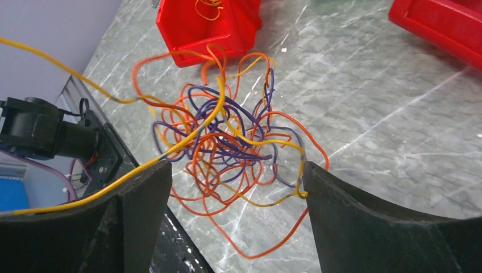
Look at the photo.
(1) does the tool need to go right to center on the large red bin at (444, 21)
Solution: Yes.
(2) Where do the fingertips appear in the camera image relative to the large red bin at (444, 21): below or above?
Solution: Below.
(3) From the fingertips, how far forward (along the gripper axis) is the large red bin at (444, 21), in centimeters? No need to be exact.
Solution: 10 cm.
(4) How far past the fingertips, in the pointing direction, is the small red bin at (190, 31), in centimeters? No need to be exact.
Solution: 27 cm.
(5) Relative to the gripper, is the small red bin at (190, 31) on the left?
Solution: Yes.
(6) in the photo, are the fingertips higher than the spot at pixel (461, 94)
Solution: No.
